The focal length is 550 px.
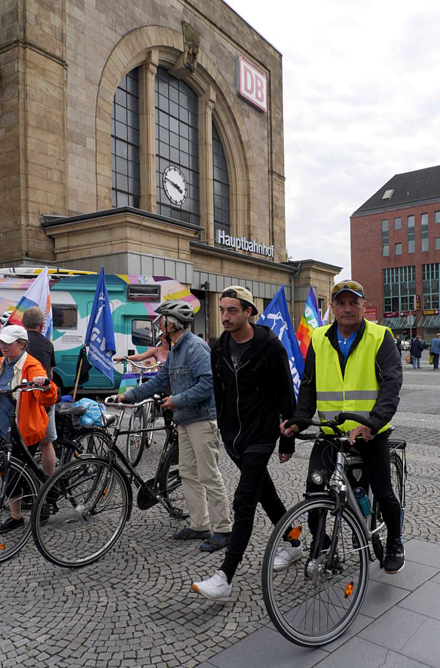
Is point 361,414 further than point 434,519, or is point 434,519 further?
point 434,519

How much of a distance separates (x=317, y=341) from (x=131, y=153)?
2242 centimetres

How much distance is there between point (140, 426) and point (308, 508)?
4912 mm

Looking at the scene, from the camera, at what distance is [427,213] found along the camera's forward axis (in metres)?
74.1

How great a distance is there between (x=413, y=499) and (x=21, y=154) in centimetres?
1763

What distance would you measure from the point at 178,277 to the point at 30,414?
1642cm

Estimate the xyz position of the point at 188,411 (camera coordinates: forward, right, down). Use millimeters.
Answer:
(4160, -237, 588)

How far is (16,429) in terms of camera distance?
430cm

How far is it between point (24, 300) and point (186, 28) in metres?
23.0

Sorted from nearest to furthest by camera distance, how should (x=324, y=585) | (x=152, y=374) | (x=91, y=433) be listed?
(x=324, y=585)
(x=91, y=433)
(x=152, y=374)

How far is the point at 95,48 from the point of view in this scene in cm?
2111

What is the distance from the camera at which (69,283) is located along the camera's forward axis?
12812 mm

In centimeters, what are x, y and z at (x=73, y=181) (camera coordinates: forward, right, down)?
(2017, -536, -559)

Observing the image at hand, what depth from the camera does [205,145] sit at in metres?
27.6

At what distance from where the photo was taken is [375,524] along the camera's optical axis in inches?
139

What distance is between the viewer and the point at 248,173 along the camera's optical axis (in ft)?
98.8

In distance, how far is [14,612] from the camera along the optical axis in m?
3.25

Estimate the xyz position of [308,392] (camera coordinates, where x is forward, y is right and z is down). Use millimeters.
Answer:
(3381, 542, 360)

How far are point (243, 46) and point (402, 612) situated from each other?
31.9m

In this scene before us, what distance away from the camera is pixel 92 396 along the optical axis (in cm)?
1367

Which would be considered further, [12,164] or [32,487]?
[12,164]

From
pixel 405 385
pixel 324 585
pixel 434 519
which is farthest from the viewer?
pixel 405 385

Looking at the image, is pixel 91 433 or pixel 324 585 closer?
pixel 324 585
